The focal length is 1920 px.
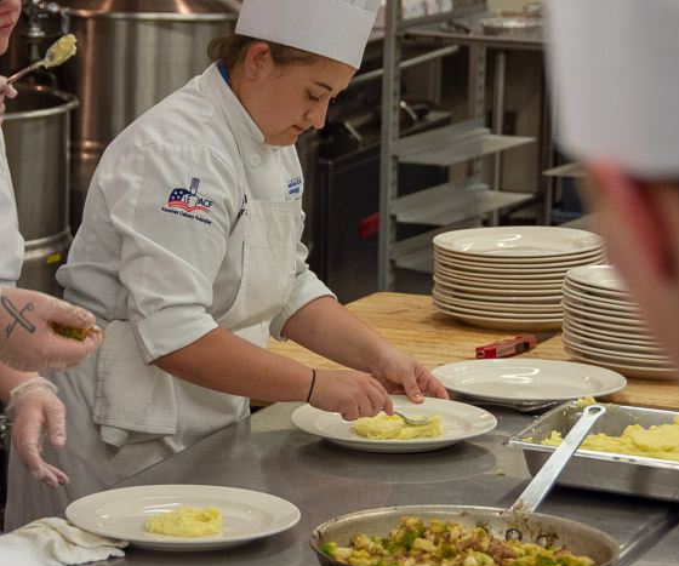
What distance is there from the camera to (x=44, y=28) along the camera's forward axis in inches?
283

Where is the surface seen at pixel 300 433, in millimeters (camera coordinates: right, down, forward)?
(-69, 262, 3350)

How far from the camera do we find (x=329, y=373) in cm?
325

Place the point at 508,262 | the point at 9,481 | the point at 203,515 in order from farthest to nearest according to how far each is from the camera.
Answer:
the point at 508,262
the point at 9,481
the point at 203,515

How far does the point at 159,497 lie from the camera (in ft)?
8.77

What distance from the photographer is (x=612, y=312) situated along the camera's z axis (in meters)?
3.97

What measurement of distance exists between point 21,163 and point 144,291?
2984 mm

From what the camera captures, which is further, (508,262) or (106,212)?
(508,262)

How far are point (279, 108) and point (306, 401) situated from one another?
1.93 ft

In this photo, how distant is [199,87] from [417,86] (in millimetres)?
7839

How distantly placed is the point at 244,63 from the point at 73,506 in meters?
1.25

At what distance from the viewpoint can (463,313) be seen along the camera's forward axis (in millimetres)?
4590

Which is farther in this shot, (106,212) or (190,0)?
(190,0)

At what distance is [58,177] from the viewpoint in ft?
21.1

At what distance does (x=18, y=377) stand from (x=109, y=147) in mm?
506

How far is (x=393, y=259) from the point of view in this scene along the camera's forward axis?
7921 millimetres

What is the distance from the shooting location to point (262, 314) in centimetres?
370

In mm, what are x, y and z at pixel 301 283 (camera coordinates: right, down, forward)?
(-79, 0, 3983)

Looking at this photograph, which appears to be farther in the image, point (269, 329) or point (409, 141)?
point (409, 141)

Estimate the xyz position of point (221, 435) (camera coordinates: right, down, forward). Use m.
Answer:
(-0.21, 0.26, 3.33)

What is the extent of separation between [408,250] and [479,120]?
1.02 m

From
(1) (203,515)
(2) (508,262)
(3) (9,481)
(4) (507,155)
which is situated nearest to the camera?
(1) (203,515)

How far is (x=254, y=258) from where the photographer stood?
353 cm
